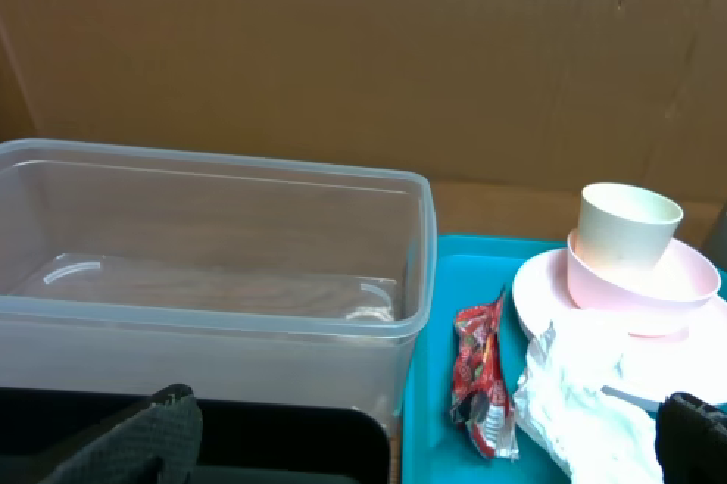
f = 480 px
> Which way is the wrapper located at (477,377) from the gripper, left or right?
right
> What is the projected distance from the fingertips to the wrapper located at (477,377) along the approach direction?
15.1 cm
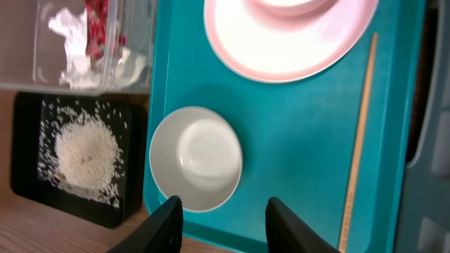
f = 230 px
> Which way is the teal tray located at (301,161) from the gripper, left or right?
right
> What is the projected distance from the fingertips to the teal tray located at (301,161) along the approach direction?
15.1 cm
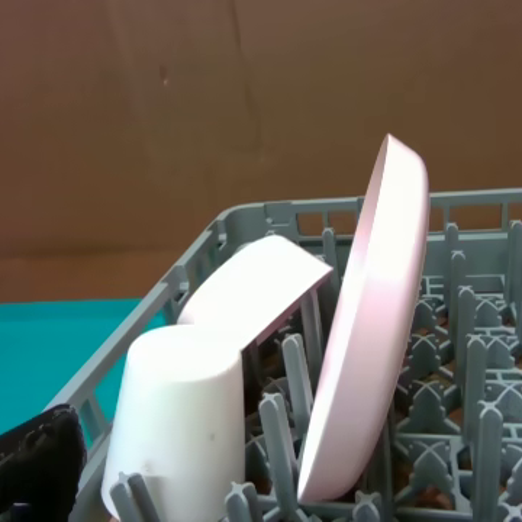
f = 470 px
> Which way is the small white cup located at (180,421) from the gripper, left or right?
left
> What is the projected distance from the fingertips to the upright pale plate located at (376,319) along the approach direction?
6.3 cm
